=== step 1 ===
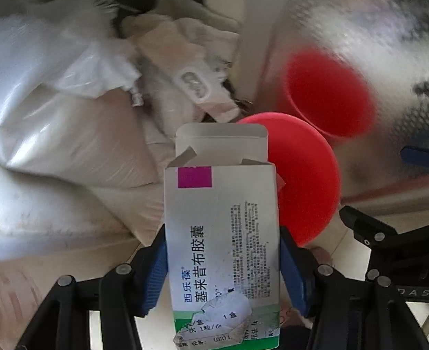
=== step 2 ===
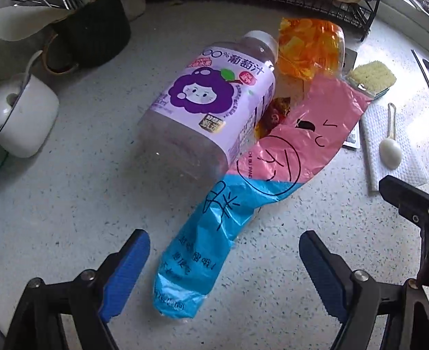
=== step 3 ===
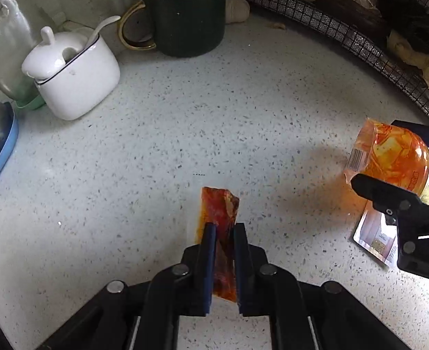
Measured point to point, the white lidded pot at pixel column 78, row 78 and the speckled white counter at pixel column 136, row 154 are 3 inches apart.
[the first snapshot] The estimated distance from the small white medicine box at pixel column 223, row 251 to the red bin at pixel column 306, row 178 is 14 inches.
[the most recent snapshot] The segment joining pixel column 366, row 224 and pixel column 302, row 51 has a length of 8 inches.
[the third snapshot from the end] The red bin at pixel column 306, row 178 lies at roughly 15 inches from the camera.
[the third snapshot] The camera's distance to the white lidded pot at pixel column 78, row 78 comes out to 5 inches.
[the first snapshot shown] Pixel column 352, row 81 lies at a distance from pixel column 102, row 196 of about 18 inches.
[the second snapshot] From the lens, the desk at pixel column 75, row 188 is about 6 inches away.
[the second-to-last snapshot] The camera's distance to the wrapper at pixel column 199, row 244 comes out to 5 inches.
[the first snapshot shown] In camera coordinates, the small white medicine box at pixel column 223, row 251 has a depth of 4 inches.
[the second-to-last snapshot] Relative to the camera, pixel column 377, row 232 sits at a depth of 5 inches.
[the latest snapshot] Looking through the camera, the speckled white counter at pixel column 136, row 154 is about 7 inches away.
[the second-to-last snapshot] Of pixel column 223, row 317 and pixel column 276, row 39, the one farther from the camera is pixel column 276, row 39.
